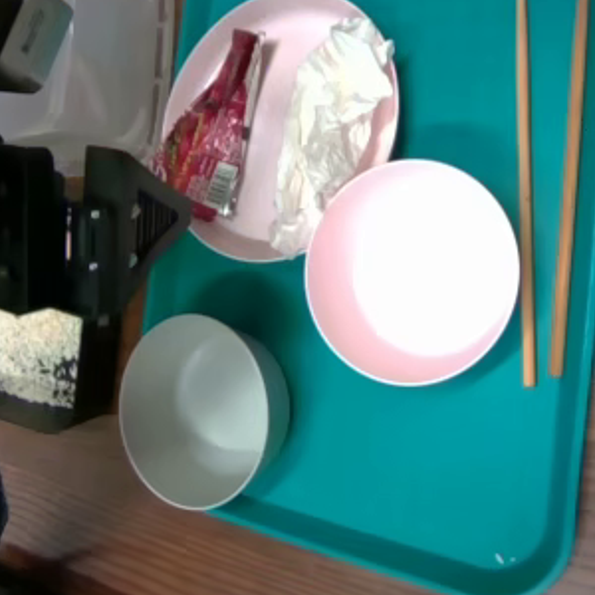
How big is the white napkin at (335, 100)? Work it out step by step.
Actual span ≈ 14.8 cm
Opposite edges: (270, 242), (371, 24)
Span in pixels = √((371 - 270)² + (242 - 24)²) = 240 px
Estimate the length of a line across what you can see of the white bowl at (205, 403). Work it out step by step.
Actual span ≈ 11.3 cm
Opposite edges: (159, 494), (239, 334)
Span in pixels = √((239 - 159)² + (494 - 334)²) = 179 px
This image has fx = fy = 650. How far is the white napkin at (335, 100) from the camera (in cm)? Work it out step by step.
Distance = focal length × actual span / span in pixels = 650 × 14.8 / 240 = 40.1 cm
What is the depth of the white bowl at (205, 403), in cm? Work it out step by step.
Distance = focal length × actual span / span in pixels = 650 × 11.3 / 179 = 41.0 cm
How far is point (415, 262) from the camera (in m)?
0.379
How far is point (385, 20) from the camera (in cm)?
41.5
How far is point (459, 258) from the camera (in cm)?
36.6
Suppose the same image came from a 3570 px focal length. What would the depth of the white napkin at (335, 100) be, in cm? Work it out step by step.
Distance = focal length × actual span / span in pixels = 3570 × 14.8 / 240 = 220.2 cm
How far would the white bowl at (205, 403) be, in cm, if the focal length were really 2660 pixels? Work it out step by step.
Distance = focal length × actual span / span in pixels = 2660 × 11.3 / 179 = 167.9 cm
